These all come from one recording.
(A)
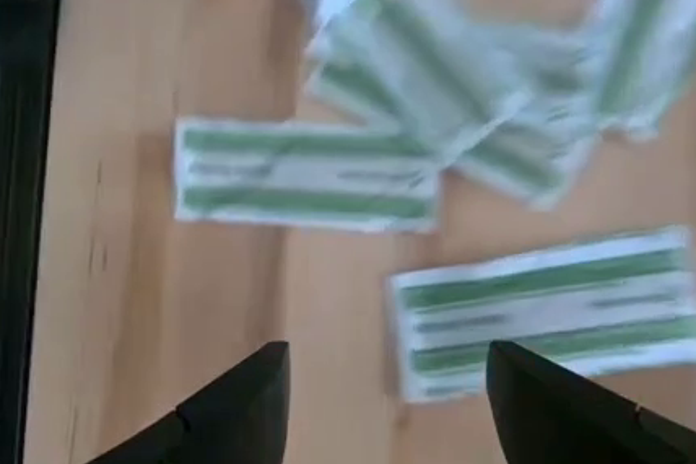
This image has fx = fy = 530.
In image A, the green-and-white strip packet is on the right.
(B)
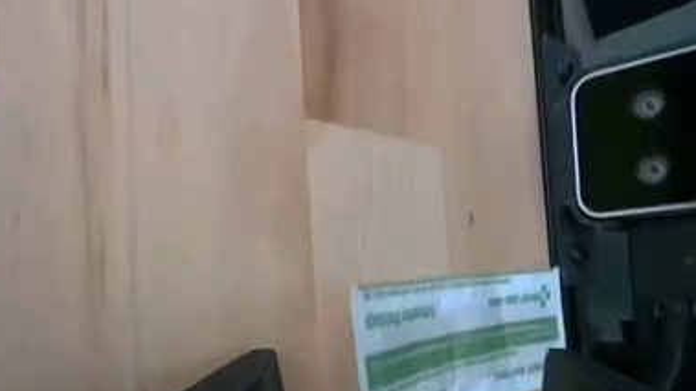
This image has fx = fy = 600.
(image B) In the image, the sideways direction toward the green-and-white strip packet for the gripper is right.
